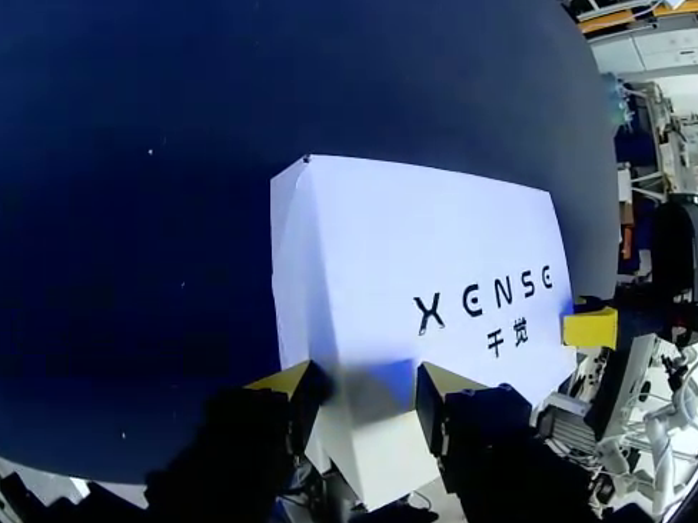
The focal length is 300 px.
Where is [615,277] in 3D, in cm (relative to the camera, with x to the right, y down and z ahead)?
(54.9, 3.8, 44.3)

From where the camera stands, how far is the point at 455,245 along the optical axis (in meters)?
0.121

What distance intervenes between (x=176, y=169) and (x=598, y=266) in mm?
539

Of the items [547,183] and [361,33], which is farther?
[547,183]

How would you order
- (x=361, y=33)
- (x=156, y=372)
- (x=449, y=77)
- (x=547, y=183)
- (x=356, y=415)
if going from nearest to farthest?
1. (x=356, y=415)
2. (x=156, y=372)
3. (x=361, y=33)
4. (x=449, y=77)
5. (x=547, y=183)

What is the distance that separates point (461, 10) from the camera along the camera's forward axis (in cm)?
18.9

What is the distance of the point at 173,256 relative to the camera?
0.120 m

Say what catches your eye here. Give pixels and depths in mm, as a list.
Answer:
- box [396,249]: 106 mm

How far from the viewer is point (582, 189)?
0.311 m

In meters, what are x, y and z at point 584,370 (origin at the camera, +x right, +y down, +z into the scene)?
(1.618, 0.782, 1.528)

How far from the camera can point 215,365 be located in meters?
0.131

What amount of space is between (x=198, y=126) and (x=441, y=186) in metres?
0.115

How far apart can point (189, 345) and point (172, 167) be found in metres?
0.082

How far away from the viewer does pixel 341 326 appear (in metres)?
0.093

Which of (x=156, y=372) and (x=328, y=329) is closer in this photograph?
(x=328, y=329)

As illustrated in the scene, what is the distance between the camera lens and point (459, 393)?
74mm

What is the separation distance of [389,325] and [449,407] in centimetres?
3.8

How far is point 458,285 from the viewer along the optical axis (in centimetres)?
11.8
